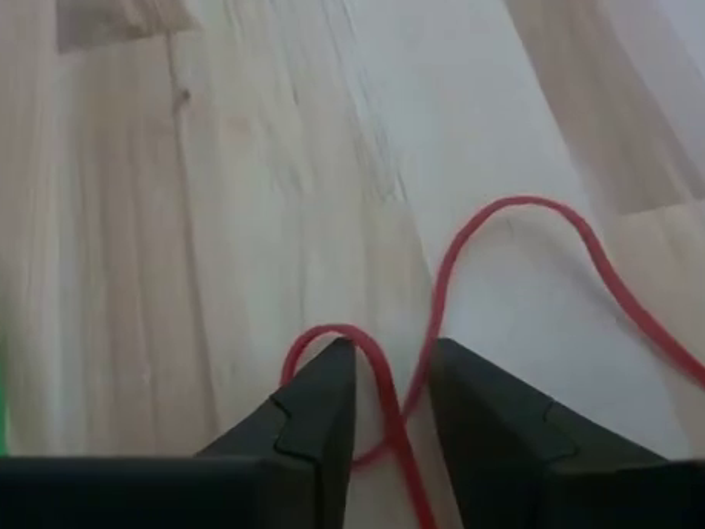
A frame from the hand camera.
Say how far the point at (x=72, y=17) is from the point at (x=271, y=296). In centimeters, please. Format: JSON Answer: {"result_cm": 10.1}
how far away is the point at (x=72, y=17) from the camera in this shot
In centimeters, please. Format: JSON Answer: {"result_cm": 13.9}
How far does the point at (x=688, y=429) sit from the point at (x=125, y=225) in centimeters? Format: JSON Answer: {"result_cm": 13.0}
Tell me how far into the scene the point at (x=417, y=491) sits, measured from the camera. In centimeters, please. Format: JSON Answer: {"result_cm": 9.7}
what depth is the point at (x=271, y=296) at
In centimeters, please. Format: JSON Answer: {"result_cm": 11.1}
